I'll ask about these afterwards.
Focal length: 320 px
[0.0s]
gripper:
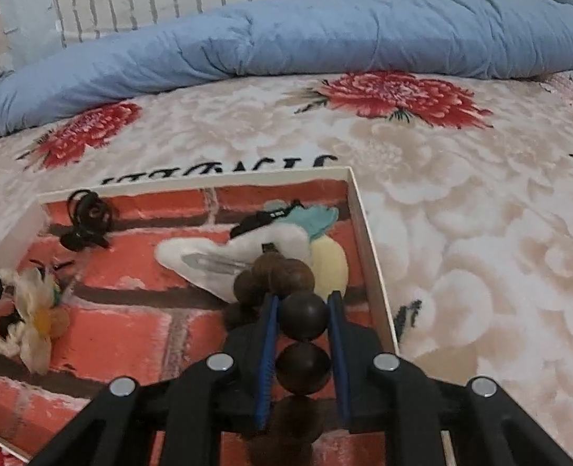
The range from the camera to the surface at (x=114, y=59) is fifty-seven centimetres.
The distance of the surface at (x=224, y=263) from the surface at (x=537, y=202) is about twenty-eight centimetres.
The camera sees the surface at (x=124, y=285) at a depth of twenty-two centimetres.
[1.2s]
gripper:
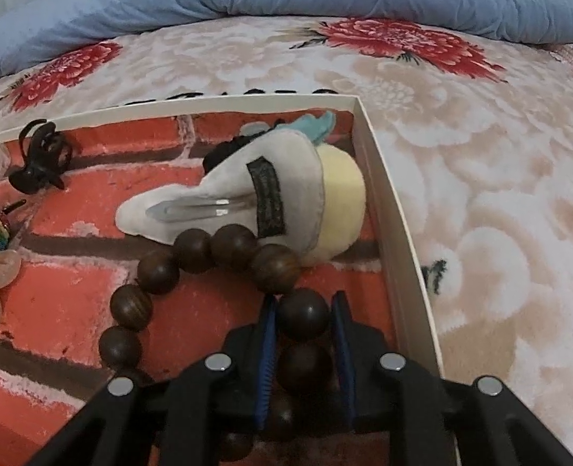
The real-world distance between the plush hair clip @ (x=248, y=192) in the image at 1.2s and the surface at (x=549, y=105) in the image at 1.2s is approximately thirty-seven centimetres.
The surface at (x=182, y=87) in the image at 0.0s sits sixty centimetres from the camera.
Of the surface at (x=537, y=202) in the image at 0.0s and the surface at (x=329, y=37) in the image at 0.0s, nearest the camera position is the surface at (x=537, y=202) in the image at 0.0s.
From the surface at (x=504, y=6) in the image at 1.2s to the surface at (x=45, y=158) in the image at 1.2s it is seventy-one centimetres.
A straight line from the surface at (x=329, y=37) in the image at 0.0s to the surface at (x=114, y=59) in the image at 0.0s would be forty-seven centimetres long.
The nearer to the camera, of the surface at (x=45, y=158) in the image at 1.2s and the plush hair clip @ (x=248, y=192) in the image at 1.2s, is the plush hair clip @ (x=248, y=192) in the image at 1.2s.
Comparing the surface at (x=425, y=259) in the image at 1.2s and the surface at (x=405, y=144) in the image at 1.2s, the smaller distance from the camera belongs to the surface at (x=425, y=259) in the image at 1.2s.
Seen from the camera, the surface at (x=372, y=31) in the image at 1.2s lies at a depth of forty-one centimetres.
